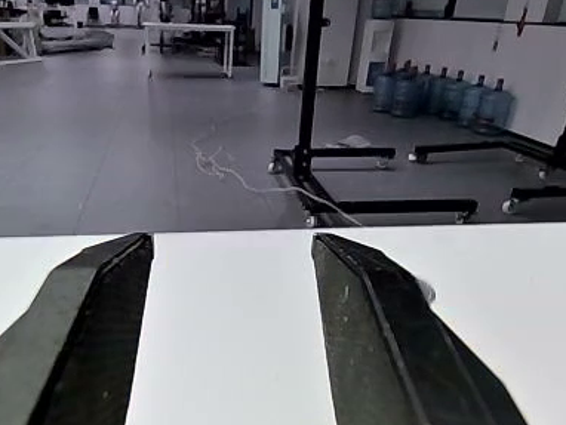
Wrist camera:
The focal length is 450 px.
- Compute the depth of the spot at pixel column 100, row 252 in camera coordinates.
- 3.1 inches
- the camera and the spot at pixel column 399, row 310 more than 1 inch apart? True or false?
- true
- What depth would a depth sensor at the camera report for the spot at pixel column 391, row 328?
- 2.6 inches
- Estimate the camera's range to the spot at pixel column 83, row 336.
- 2.4 inches
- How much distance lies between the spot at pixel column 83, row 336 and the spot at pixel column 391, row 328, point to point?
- 1.7 inches
